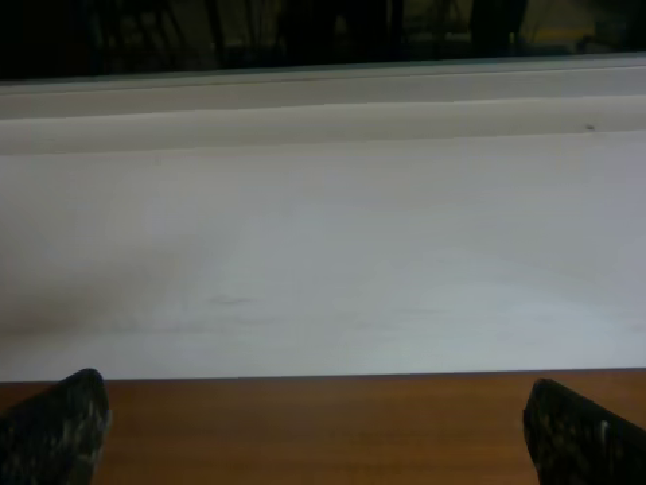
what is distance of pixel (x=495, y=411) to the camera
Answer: roughly 52.9 cm
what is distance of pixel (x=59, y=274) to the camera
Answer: roughly 41.4 cm
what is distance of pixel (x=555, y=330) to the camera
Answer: roughly 49.2 cm
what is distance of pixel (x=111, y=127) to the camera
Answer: roughly 30.7 cm
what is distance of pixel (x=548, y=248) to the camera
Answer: roughly 38.9 cm
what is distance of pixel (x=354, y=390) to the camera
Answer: roughly 55.5 cm
